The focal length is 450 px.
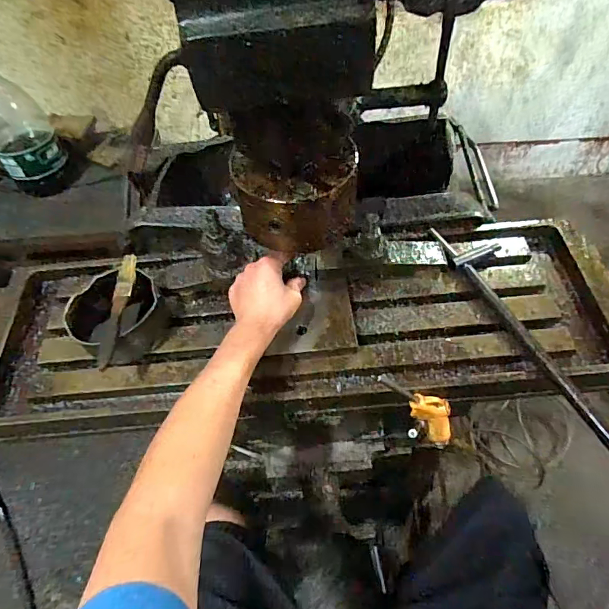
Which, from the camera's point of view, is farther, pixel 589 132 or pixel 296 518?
pixel 589 132

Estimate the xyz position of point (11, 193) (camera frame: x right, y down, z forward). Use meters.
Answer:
(-0.905, -0.343, 1.380)

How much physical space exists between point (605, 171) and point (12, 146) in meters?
2.199

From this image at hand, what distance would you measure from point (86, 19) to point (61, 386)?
1422mm

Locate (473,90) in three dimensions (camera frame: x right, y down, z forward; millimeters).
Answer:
(589, -746, 1554)

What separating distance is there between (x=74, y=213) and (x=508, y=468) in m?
1.484

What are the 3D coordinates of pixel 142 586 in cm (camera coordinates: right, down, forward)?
(-9.5, 16.5, 26.2)

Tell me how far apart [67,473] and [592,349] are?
145.5 centimetres

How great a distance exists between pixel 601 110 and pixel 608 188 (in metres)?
0.378

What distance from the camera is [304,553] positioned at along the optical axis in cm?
63.7

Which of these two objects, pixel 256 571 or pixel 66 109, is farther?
pixel 66 109

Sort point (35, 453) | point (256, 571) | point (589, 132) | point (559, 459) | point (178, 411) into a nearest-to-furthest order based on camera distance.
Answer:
point (178, 411) → point (256, 571) → point (559, 459) → point (35, 453) → point (589, 132)

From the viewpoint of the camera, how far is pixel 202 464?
35.3cm

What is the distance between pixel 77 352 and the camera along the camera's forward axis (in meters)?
0.539

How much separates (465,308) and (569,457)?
0.956 meters

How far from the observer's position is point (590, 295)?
58.2 centimetres

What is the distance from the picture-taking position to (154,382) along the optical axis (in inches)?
21.07

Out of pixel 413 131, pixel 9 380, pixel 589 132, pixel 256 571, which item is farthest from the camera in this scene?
pixel 589 132

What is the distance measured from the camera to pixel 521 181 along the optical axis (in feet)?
6.357

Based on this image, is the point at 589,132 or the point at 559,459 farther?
the point at 589,132

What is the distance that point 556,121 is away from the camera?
5.584 feet

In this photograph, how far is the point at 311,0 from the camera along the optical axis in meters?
0.264

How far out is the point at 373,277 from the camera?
0.594 m
